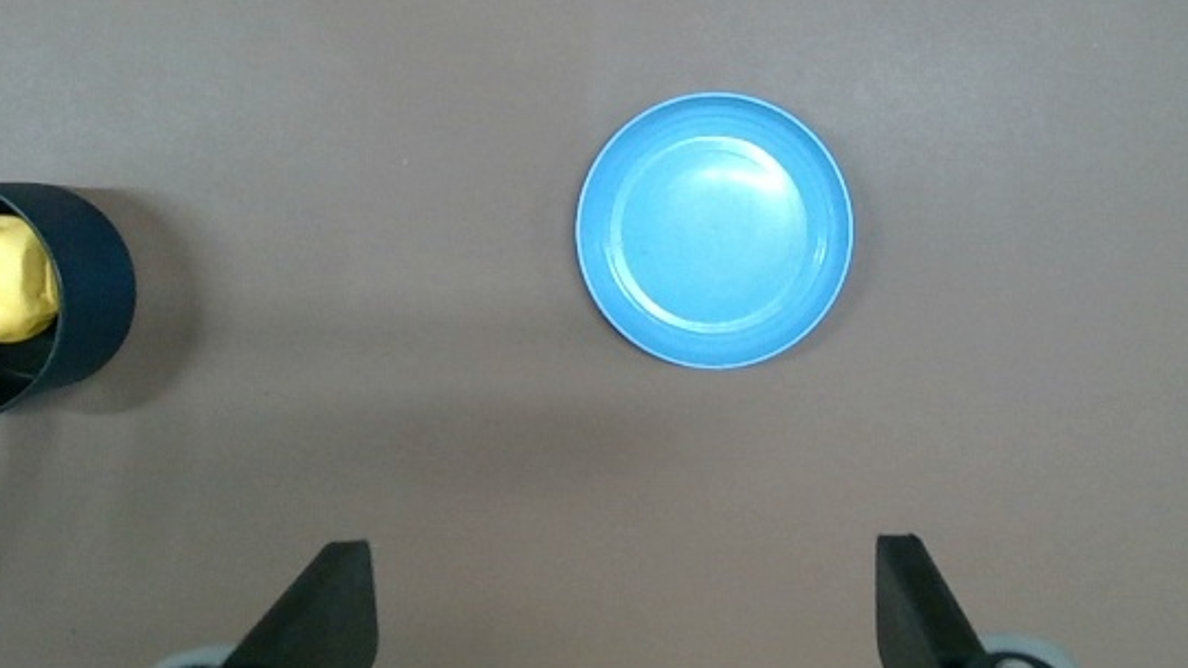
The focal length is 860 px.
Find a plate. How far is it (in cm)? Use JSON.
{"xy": [713, 232], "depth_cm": 62.4}
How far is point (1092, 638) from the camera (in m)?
0.640
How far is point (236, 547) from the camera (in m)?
0.662
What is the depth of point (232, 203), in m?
0.645
